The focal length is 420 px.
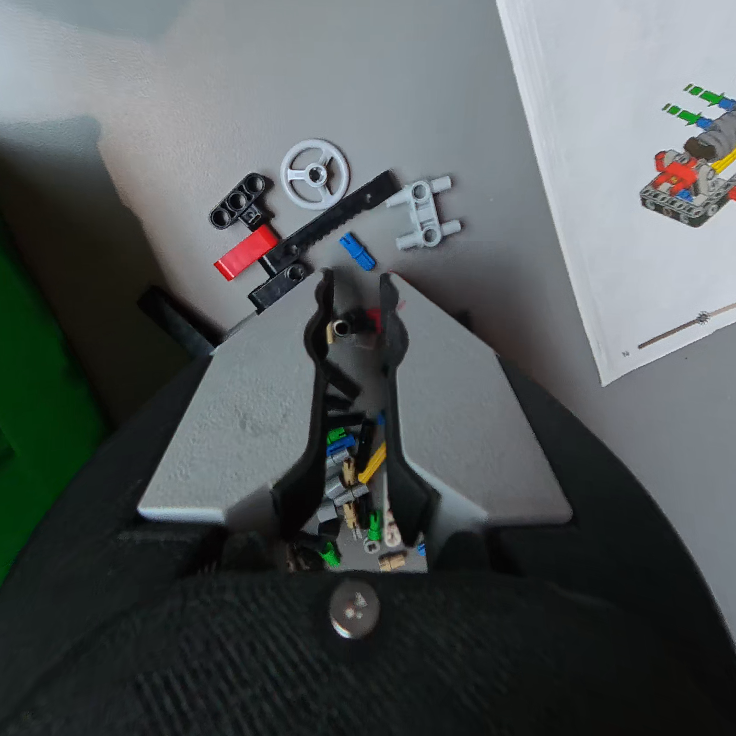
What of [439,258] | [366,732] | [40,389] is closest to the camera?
[366,732]

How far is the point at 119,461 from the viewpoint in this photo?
73 millimetres

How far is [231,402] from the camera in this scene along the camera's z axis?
0.275 feet

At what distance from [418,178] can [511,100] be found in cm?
4.3

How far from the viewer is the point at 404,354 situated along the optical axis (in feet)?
0.316

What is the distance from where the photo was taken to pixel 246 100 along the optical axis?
0.127 meters

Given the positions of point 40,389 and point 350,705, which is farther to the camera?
point 40,389

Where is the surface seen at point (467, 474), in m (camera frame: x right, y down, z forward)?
(0.016, 0.017, 0.073)

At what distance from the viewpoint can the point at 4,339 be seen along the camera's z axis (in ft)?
0.382

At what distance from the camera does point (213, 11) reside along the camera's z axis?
11.6 centimetres

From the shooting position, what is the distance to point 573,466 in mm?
74

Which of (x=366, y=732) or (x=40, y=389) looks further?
(x=40, y=389)

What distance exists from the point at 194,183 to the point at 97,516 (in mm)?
112

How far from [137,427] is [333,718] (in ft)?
0.183

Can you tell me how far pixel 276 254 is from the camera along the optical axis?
0.144m

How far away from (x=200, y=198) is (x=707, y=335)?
22.4cm

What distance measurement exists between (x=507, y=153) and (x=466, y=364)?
0.100 m

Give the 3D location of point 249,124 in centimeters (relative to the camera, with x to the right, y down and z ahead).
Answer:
(-4.0, -8.2, 13.0)

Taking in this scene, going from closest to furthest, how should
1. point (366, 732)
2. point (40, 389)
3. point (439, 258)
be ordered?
point (366, 732) < point (40, 389) < point (439, 258)

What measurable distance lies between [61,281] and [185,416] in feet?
0.336

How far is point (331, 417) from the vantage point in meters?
0.178

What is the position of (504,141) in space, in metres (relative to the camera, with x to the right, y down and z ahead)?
(0.050, -0.084, 0.146)

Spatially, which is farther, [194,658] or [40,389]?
[40,389]
